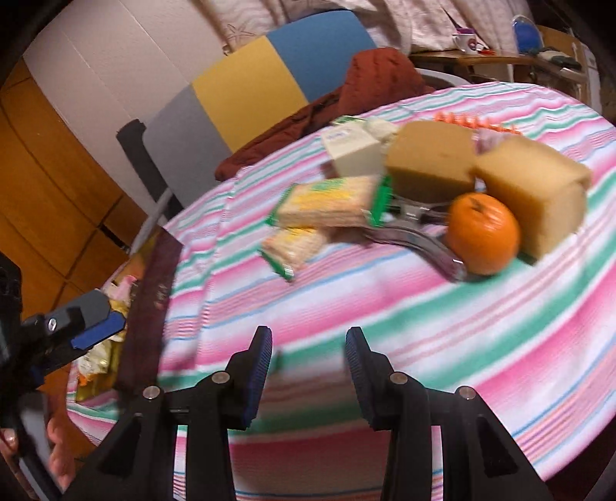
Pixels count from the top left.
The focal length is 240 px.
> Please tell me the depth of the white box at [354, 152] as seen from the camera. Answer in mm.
Roughly 202 millimeters from the viewpoint.
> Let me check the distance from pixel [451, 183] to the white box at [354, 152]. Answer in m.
0.099 meters or so.
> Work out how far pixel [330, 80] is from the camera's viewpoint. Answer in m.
It's 0.688 meters away.
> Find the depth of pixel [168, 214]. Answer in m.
I'd estimate 1.093 meters.
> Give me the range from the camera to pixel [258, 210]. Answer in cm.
The depth is 30.6 centimeters.
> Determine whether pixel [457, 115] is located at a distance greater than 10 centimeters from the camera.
yes
